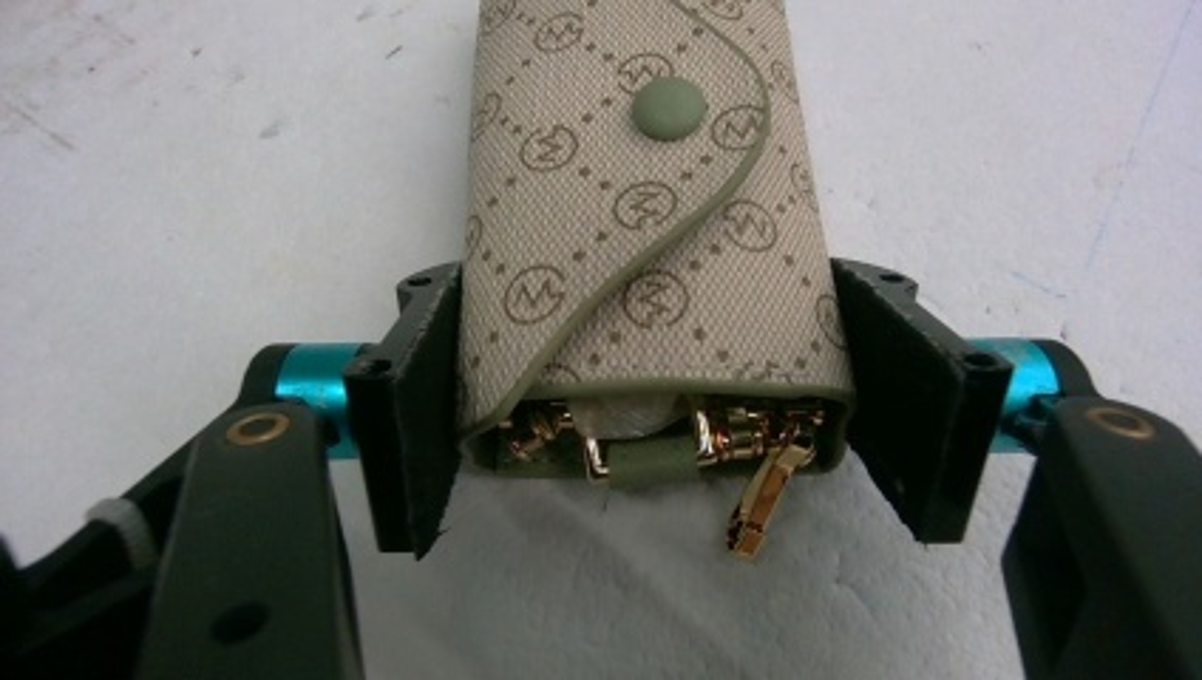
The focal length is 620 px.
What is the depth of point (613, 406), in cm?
7.9
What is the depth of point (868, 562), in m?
0.094
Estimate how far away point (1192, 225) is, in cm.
12.2
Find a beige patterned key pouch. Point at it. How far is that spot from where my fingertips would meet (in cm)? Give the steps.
Where the fingertips would meet: at (648, 375), depth ≈ 11.2 cm
Beige patterned key pouch: at (653, 361), depth ≈ 8.1 cm
Forward = object depth - fingertip depth = 8.1 - 11.2 = -3.1 cm
Right of the fingertips ≈ -0.2 cm
Down from the fingertips ≈ -0.4 cm
Distance = sqrt(forward^2 + right^2 + down^2) = sqrt((-3.1)^2 + (-0.2)^2 + (-0.4)^2) = 3.1 cm
